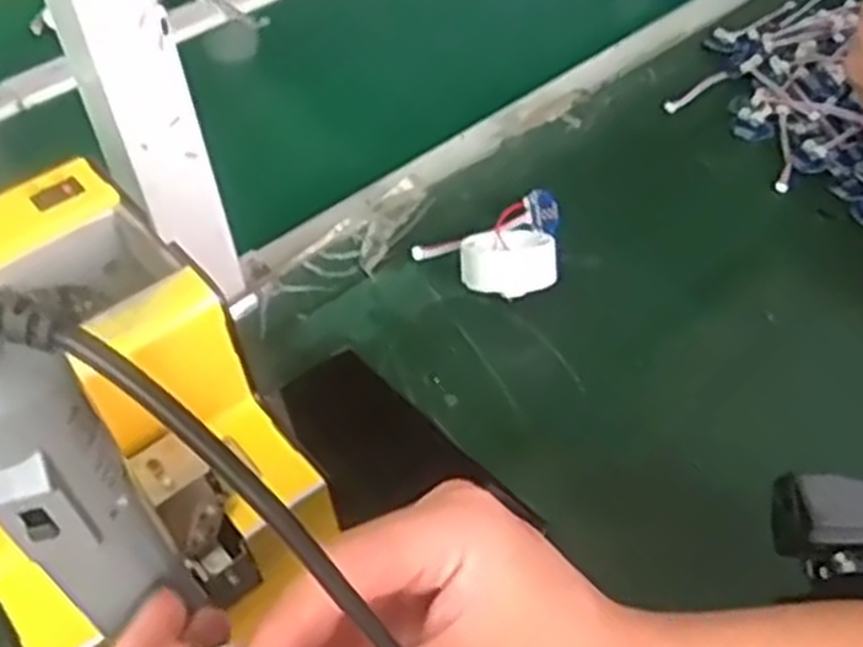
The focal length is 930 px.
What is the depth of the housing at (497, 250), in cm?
57.0
